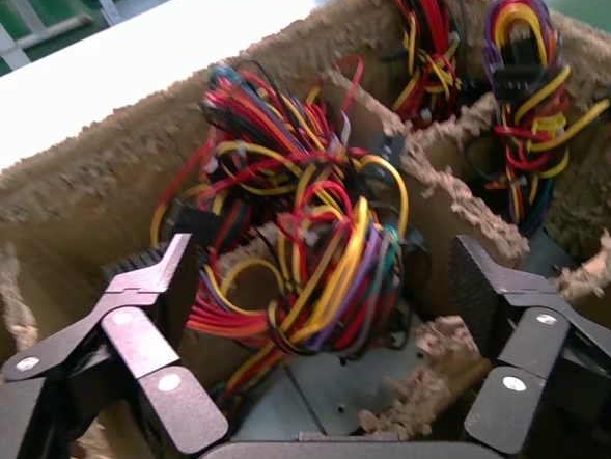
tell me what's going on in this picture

a black two-fingered gripper is held over a worn, divided cardboard box with bundles of colourful cables and grey metal units inside.

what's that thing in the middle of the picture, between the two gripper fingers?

it's a tangled bundle of colourful wires.

how about the point at [141, 197], is it farther than 100 mm from the camera

yes

distance camera the power supply located at [338, 389]
Answer in mm. No need to be exact. Digits only.

250

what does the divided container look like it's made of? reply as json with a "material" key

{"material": "cardboard"}

Compared with the point at [491, 420], is the point at [50, 277] closer to the camera?

no

Identify whichever of the point at [15, 12] and the point at [284, 372] lies farther from the camera.

point at [15, 12]

